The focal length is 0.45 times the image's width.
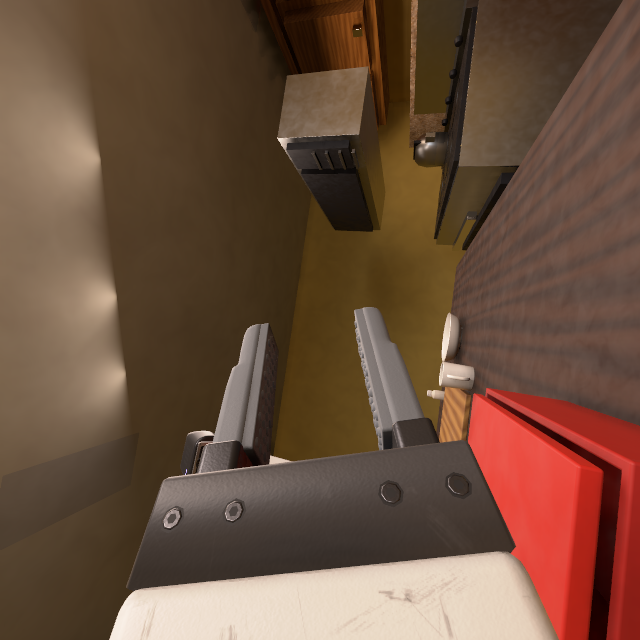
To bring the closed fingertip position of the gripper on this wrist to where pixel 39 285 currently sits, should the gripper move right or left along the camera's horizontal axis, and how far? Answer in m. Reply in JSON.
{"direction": "left", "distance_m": 1.596}

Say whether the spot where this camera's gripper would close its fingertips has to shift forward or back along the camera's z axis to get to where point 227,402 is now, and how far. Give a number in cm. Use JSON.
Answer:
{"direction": "back", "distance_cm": 3.5}

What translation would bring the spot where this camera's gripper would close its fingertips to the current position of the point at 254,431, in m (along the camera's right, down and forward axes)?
(-0.017, 0.027, -0.043)

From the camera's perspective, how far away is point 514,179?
80.2 centimetres

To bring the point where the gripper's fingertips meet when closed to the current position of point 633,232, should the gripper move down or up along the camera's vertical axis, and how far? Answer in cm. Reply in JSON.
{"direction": "up", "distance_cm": 9.9}

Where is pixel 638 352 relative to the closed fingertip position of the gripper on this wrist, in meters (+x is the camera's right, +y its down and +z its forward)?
(0.316, 0.027, 0.169)

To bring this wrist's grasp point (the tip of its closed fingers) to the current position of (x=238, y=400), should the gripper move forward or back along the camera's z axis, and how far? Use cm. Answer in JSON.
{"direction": "back", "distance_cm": 3.5}

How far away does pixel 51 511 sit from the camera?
194.3 cm

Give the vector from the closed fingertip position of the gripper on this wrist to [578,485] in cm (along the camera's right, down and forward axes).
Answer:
(14.8, 8.9, 4.1)

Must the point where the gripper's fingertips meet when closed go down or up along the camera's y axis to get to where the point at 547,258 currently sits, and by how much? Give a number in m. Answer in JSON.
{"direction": "up", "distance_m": 0.113}

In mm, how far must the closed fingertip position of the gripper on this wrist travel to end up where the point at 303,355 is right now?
5369

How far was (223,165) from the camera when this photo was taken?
3150 millimetres

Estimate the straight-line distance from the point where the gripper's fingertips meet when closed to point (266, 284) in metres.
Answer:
4.36

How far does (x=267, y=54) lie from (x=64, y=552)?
517.8cm

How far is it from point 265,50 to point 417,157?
2430 millimetres

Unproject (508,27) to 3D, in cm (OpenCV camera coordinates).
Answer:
(112.9, -175.1, 181.9)

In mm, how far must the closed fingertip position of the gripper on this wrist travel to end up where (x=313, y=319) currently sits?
5331

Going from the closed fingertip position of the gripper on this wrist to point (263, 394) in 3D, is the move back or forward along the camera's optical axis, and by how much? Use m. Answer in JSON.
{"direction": "back", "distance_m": 0.031}

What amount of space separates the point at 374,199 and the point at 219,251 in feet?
5.55

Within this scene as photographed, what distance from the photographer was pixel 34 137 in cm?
162.7
